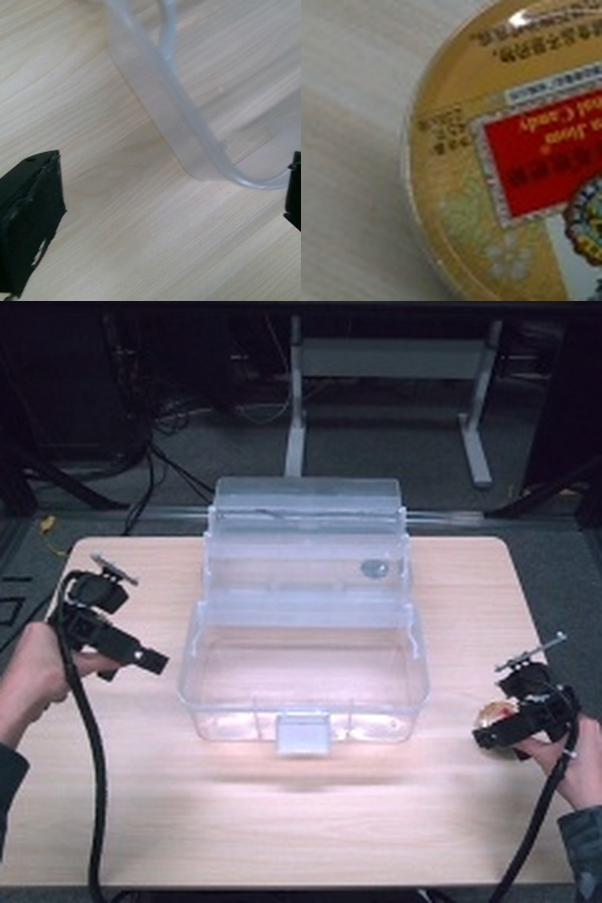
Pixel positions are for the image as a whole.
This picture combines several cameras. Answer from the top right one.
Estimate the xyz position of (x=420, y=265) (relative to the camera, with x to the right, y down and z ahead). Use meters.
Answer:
(-0.007, 0.025, 0.146)

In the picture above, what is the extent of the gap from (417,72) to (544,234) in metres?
0.047

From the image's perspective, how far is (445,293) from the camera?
0.478 feet

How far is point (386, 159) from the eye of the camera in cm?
14.7

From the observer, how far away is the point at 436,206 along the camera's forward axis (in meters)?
0.123

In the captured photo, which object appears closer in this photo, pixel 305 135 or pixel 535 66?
pixel 535 66

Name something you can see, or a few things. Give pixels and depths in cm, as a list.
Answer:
- tin [591,159]: 12.5 cm

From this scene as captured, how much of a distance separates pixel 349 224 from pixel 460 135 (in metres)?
0.037

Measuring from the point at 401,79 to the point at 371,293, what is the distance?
47 mm

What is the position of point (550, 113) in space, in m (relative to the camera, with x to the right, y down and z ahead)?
(0.018, -0.007, 0.125)

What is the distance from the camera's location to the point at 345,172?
14.6 centimetres

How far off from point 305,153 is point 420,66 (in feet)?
0.103

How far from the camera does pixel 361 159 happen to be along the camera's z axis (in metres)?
0.147

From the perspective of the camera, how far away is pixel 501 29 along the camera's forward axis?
0.412ft

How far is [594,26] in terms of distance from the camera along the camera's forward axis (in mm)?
126

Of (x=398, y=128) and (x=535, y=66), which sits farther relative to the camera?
(x=398, y=128)

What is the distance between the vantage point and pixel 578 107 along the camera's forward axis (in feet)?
0.412
